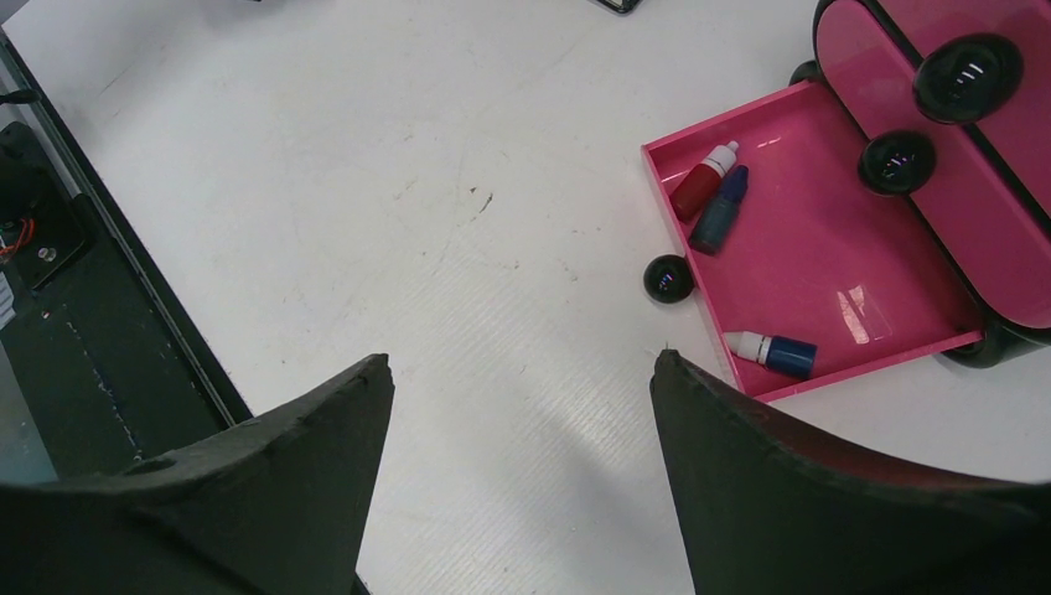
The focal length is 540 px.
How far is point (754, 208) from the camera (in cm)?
34.1
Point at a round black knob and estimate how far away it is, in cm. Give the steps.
Position in the image: (968, 74)
Opposite edges: (950, 41), (987, 114)
Size in the image = √((987 - 950)² + (114 - 41)²) = 82 px
Real size ≈ 2.9 cm
Distance from the camera = focal length · real size / size in the image = 540 · 2.9 / 82 = 19.1 cm
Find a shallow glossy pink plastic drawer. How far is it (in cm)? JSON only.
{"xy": [829, 273], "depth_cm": 31.8}
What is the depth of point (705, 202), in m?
0.340
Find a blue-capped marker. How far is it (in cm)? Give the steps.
Position in the image: (709, 234)
Opposite edges: (701, 251), (743, 166)
Size in the image = √((743 - 701)² + (251 - 166)²) = 95 px
Real size ≈ 6.1 cm
Distance from the camera = focal length · real size / size in the image = 540 · 6.1 / 95 = 34.7 cm
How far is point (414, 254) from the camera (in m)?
0.400
